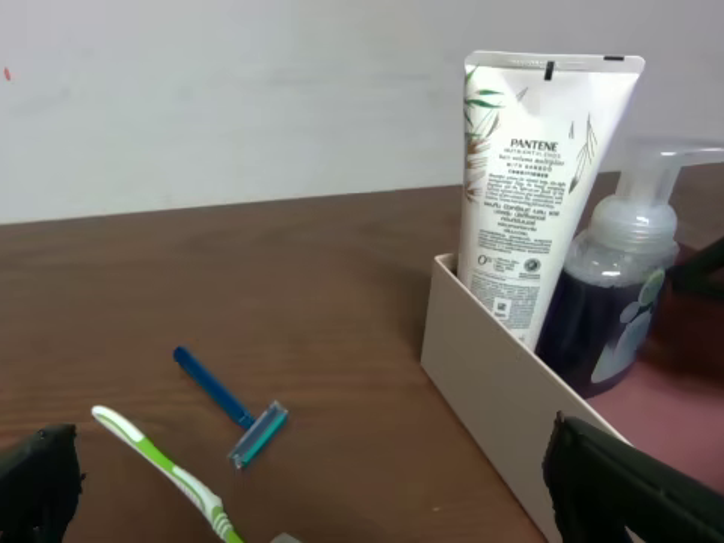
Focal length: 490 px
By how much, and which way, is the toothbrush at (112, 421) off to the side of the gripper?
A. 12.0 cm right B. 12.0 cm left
B.
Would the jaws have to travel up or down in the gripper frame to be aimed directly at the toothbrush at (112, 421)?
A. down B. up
A.
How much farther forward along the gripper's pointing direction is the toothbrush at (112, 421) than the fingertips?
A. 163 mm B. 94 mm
A.
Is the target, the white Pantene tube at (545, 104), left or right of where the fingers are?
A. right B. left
A.
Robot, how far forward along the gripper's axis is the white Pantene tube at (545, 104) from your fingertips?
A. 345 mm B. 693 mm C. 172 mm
C.
